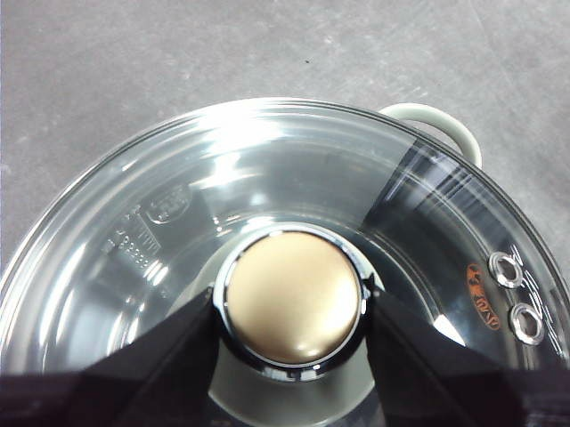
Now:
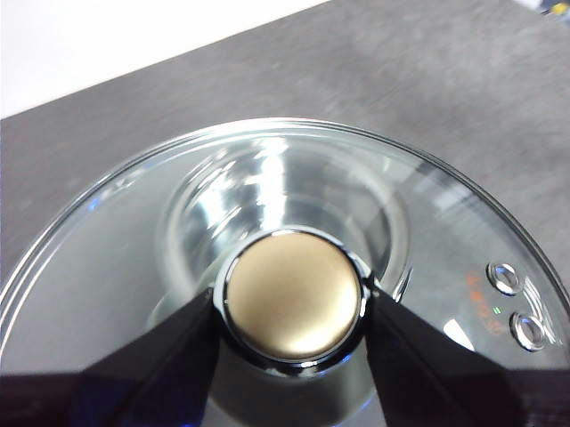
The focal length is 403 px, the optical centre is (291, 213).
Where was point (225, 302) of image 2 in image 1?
moved
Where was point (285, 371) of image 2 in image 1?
moved
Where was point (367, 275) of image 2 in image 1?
moved
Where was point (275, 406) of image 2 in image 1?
moved
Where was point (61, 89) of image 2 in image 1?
out of view
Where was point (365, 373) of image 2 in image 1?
moved
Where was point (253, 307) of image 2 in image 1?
moved
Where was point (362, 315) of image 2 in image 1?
moved
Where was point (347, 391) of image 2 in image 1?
moved
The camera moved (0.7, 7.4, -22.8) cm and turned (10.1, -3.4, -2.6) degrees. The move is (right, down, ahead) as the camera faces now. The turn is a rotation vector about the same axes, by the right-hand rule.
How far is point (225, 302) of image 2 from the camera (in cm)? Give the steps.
In image 1: it moved, so can't triangulate
Depth by eye ≈ 10.8 cm
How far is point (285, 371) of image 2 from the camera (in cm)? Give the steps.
In image 1: it moved, so can't triangulate
Depth by eye ≈ 10.0 cm
